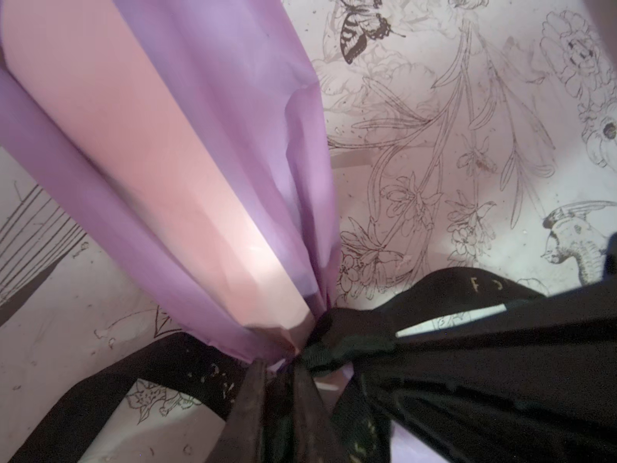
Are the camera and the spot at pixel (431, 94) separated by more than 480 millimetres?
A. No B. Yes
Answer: A
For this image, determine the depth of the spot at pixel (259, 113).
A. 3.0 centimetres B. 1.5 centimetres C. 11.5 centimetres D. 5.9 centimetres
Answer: C
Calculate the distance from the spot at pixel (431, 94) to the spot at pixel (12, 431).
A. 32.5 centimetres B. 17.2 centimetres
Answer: A
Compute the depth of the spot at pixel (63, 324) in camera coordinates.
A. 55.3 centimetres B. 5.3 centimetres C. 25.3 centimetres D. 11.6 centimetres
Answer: D
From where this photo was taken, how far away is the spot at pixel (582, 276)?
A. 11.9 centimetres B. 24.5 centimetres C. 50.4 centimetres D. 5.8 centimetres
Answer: B
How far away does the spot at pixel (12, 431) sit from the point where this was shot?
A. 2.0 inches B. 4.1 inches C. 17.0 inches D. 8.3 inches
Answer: B
